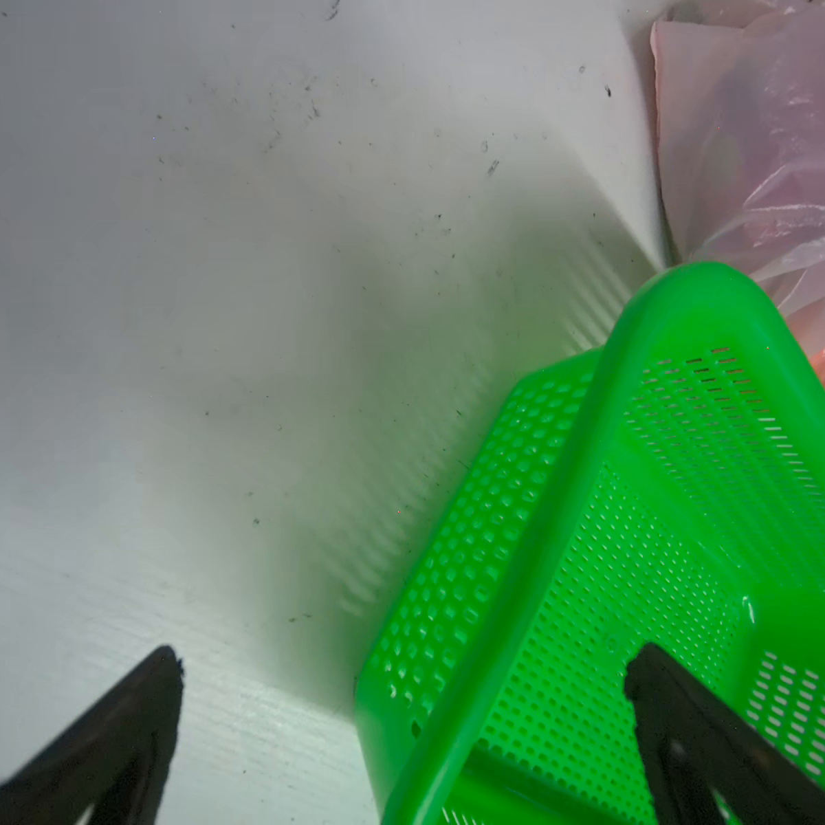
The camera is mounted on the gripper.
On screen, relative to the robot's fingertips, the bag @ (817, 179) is higher.
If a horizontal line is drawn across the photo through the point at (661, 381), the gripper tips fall below it.
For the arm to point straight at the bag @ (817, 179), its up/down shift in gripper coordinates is 7.7 cm up.
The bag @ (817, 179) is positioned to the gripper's right.
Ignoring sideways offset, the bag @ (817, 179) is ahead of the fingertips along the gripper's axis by 19.7 cm.
